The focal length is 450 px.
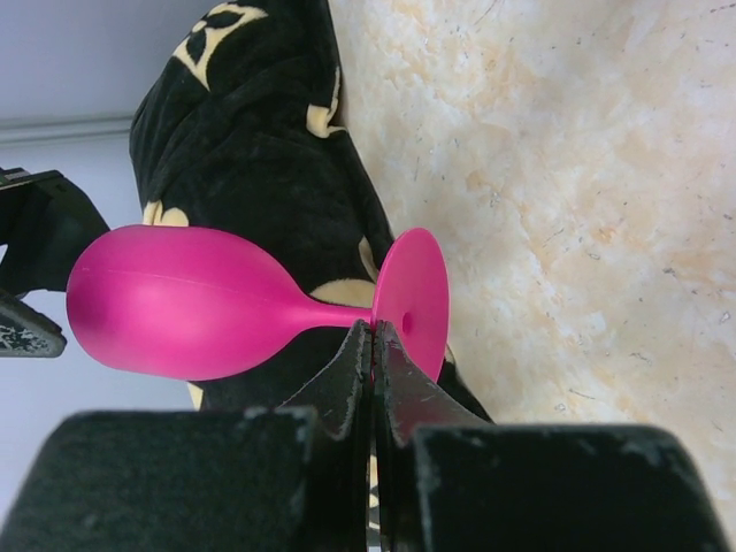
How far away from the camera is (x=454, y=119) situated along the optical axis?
342mm

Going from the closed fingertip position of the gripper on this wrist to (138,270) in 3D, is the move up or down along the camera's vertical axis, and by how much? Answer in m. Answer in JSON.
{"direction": "up", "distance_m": 0.022}

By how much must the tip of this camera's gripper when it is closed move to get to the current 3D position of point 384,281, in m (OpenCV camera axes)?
(0.003, -0.018, 0.012)

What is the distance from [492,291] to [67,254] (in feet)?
0.925

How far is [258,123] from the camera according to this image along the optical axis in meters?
0.474

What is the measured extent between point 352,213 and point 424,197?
10.0 centimetres

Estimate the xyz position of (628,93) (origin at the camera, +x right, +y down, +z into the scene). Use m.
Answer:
(0.127, -0.092, 0.222)

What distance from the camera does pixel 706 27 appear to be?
188 millimetres

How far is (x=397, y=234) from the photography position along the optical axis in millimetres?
461

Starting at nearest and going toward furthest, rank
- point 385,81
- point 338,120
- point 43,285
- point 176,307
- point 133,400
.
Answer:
point 176,307
point 43,285
point 385,81
point 338,120
point 133,400

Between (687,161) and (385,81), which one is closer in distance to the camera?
(687,161)

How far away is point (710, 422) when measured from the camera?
22.5cm

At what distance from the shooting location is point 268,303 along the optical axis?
7.66 inches

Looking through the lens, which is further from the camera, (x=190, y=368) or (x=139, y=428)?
(x=190, y=368)

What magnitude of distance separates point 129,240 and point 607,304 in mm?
259

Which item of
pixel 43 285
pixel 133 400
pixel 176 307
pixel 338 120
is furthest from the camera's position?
pixel 133 400

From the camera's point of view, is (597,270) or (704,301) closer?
(704,301)

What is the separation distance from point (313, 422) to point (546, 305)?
29.1 cm

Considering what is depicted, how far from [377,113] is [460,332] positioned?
227 mm

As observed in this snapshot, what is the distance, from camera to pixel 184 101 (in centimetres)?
49.3

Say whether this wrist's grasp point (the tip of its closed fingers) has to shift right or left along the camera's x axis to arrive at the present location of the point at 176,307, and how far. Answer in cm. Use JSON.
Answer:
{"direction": "left", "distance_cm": 8.5}

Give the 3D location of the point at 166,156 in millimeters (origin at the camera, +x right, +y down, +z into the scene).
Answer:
(-229, -132, 493)

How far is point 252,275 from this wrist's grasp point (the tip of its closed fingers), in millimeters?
77

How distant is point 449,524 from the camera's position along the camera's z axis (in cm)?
3.0

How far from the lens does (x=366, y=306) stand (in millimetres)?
432

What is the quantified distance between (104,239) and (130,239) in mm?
16

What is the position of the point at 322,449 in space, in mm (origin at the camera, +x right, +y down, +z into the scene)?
(-5, 16, 42)
